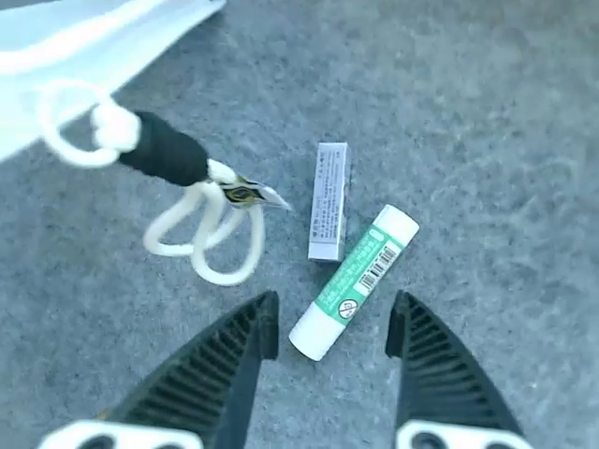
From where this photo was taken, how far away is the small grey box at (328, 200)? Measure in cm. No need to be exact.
21 cm.
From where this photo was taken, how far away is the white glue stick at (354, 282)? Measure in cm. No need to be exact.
20 cm.
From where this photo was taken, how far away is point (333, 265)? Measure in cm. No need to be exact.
22 cm.
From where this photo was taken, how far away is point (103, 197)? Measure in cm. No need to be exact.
27 cm.
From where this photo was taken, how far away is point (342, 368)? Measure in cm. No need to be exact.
21 cm.
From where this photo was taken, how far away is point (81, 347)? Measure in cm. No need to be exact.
25 cm.
